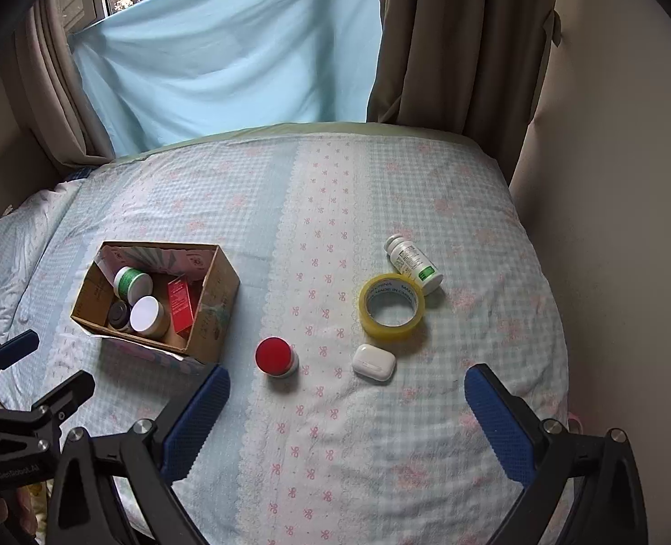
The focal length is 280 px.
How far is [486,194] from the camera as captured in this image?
557 millimetres

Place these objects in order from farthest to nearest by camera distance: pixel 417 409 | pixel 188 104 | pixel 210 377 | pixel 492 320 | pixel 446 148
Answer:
pixel 188 104 > pixel 446 148 > pixel 492 320 > pixel 417 409 > pixel 210 377

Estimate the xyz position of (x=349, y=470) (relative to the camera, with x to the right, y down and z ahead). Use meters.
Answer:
(0.016, 0.257, 0.296)

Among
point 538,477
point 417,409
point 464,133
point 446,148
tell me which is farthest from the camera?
point 464,133

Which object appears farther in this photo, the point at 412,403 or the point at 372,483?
the point at 412,403

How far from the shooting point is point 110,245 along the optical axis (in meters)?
0.431

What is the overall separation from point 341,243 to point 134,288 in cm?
39.6

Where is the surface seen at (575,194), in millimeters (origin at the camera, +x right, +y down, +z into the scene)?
(571, -200, 460)

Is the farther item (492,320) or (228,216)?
(228,216)

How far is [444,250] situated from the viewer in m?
0.473

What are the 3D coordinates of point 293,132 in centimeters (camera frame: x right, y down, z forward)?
(-12.3, -40.3, 72.0)

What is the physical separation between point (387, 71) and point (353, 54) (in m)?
0.218

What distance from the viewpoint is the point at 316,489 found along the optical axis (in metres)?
0.283

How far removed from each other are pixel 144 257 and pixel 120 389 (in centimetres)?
25.3

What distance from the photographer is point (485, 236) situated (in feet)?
1.604

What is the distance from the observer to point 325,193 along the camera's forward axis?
571mm

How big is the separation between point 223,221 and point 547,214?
0.817m

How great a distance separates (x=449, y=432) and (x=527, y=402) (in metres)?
0.141

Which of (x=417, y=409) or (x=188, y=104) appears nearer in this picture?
(x=417, y=409)

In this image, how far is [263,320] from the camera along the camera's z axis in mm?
433

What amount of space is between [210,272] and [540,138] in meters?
0.878

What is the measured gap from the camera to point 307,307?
1.440 ft

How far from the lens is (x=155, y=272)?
0.484 meters
